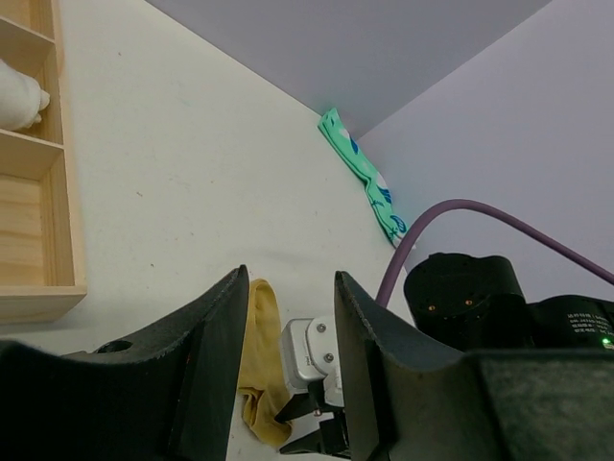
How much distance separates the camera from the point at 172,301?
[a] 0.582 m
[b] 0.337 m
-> [b] 0.337 m
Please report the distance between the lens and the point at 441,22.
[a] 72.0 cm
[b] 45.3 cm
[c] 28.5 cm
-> [a] 72.0 cm
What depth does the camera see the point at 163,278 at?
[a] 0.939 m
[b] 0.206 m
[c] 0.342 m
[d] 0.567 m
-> [c] 0.342 m
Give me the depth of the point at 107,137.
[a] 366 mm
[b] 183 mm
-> [a] 366 mm
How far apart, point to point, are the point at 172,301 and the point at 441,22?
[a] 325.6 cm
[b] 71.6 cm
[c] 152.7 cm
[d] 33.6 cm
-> [b] 71.6 cm
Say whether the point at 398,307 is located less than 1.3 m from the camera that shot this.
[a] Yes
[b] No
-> [a] Yes
